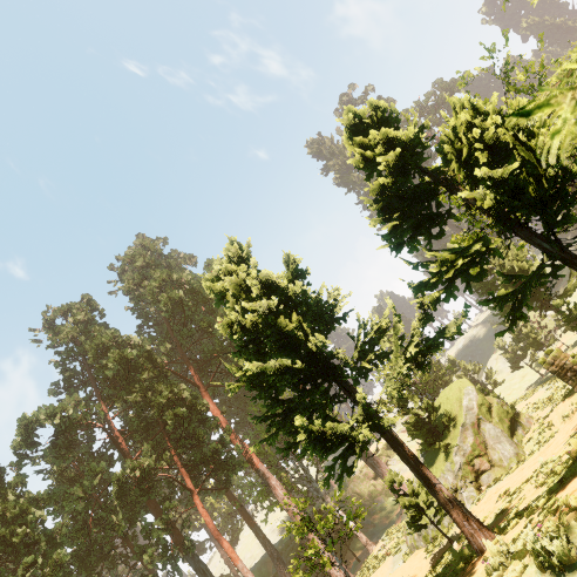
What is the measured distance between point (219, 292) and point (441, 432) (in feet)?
58.2

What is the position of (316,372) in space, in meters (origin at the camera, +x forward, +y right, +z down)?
(10.04, 0.75, 2.20)

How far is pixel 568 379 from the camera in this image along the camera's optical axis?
733 inches

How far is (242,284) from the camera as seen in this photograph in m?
12.3

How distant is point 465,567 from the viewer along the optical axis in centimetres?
849

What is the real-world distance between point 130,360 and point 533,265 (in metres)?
35.4

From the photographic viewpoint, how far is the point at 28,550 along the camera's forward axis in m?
24.0

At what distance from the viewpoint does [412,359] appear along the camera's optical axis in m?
9.80

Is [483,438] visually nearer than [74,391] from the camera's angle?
Yes

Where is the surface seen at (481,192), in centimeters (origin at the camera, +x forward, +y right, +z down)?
(671, 357, -178)

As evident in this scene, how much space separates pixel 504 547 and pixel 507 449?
16020 mm

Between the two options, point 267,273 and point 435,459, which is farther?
point 435,459

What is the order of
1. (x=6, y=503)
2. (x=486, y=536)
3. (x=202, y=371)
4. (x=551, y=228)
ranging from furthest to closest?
1. (x=202, y=371)
2. (x=6, y=503)
3. (x=486, y=536)
4. (x=551, y=228)

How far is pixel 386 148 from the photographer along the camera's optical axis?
8045 mm

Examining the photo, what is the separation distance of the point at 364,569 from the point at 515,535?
2695 cm

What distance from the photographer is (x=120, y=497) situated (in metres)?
26.6

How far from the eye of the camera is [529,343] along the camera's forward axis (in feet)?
120

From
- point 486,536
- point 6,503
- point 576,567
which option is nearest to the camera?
point 576,567

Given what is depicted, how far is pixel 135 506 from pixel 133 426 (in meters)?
5.92

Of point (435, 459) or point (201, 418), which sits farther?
point (201, 418)

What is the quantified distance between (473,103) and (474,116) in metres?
0.58

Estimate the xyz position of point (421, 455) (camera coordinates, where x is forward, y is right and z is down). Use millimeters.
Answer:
(24678, 8754, 10894)

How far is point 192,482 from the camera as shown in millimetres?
30395
